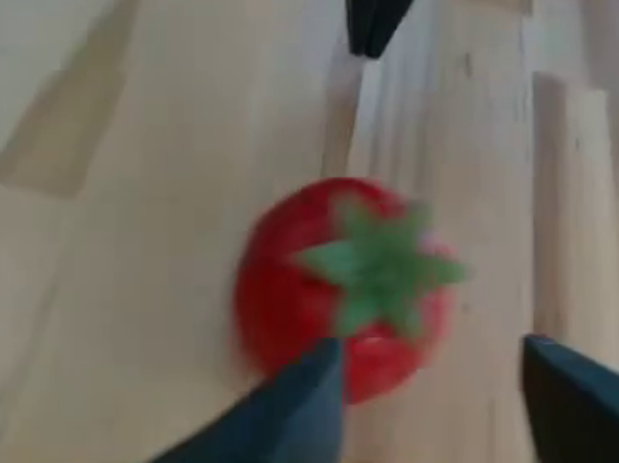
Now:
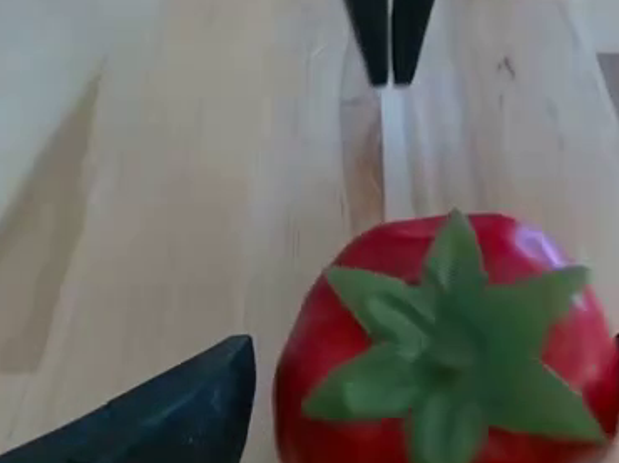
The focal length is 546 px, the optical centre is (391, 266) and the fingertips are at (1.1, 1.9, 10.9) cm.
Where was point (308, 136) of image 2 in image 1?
[303, 77]
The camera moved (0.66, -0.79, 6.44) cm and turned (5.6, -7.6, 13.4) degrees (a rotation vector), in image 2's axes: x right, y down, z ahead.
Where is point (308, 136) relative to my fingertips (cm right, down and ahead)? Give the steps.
In image 1: (303, 77)
Lens distortion: small
Corrected for the turn = (303, 77) rotated by (-5.6, 7.6, -13.4) degrees = (344, 153)
Disparity in x = 344 − 308 = 36 px
Pixels from centre = 344 − 391 = -47 px
Depth = (focal length × move right − pixels from centre × move ahead) ÷ disparity = (546 × 0.66 − (-47) × 6.44) ÷ 36 = (360.36 − (-302.68)) ÷ 36 = 663.04 ÷ 36 = 18.4 cm
Right of the camera = (x − centre x) × depth ÷ focal length = (308 − 391) × 18.4 ÷ 546 = -2.8 cm
Down from the camera = (y − centre y) × depth ÷ focal length = (136 − 266) × 18.4 ÷ 546 = -4.4 cm
From the fingertips = (right, down, depth) − fingertips = (-2.8, -4.4, 18.4) − (1.1, 1.9, 10.9) = (-3.9, -6.3, 7.5) cm
Between the fingers? no
